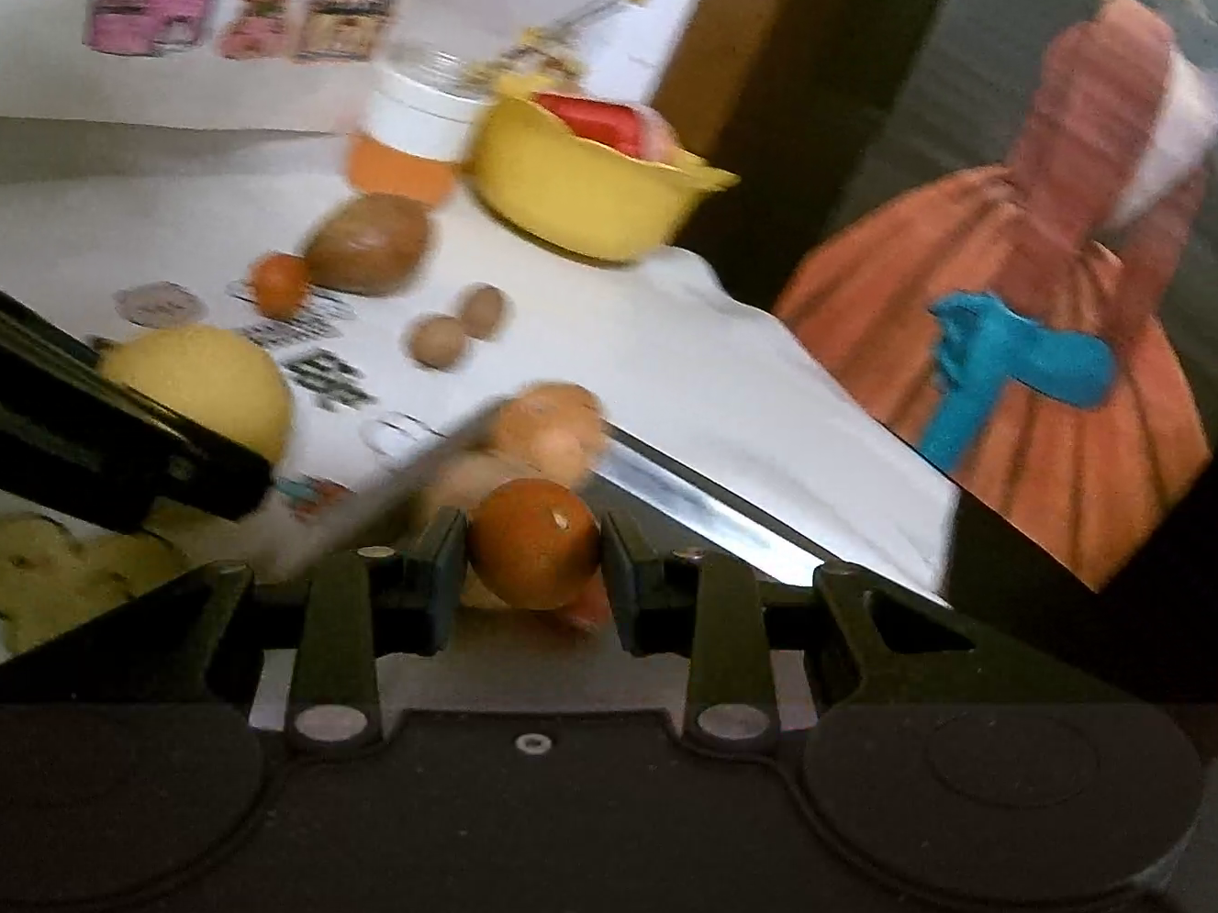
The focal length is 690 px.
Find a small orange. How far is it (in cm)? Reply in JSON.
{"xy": [533, 542], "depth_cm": 14.1}
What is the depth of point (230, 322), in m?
0.287
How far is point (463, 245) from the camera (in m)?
0.463
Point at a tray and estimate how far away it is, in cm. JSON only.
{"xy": [701, 508], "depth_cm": 29.5}
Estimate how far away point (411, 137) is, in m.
0.436
